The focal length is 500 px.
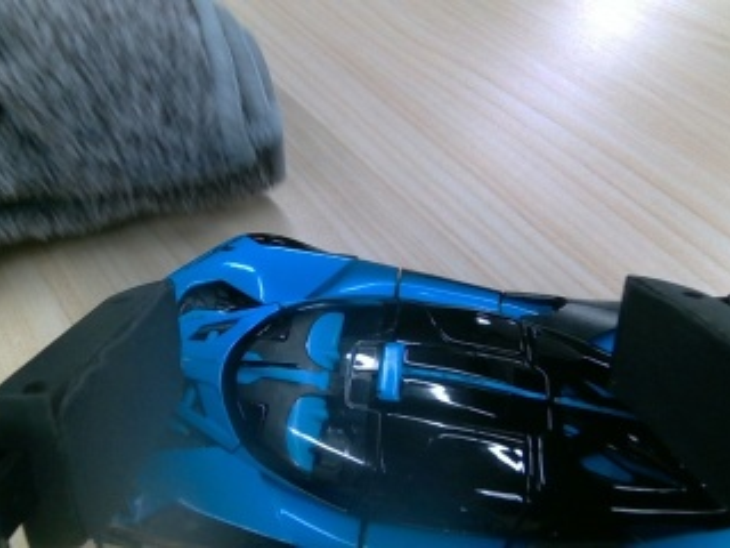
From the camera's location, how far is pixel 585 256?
0.516 feet

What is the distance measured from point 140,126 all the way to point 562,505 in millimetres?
120

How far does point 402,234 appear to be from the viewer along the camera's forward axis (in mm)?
155

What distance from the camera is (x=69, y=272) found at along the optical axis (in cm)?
13.5

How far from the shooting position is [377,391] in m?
0.082

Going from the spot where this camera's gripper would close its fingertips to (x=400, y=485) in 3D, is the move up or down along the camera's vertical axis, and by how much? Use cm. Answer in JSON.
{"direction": "down", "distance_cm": 2.5}

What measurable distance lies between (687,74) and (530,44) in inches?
2.83

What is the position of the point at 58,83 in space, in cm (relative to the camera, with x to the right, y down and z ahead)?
(-6.9, -4.3, 10.9)

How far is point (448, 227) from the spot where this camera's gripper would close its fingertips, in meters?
0.055

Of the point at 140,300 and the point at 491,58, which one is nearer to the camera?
the point at 140,300

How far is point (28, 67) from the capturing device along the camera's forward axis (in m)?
0.107

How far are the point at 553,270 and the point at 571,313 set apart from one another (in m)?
0.060

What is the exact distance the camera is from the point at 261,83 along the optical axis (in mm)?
134

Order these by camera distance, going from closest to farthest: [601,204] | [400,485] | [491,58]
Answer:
[400,485] → [601,204] → [491,58]

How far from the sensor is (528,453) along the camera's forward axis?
77mm

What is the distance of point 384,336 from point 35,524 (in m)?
0.060

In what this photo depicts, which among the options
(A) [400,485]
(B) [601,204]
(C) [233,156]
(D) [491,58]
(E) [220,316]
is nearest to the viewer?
(A) [400,485]

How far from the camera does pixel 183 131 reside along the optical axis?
4.92 inches

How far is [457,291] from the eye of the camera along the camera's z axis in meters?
0.113

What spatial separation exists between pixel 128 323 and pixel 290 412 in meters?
0.031

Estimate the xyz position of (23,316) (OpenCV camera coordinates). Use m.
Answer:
(-0.089, 0.011, 0.126)

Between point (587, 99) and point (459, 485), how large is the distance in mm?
186

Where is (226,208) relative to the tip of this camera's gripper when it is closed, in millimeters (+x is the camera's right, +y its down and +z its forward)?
(-49, -27, 41)

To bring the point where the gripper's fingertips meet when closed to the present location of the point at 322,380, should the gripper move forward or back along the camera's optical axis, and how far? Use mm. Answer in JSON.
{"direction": "back", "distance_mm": 22}

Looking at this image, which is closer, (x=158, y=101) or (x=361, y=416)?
(x=361, y=416)

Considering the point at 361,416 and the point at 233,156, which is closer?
the point at 361,416

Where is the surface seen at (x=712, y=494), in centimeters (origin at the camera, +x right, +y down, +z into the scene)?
(4.8, 3.0, 6.9)
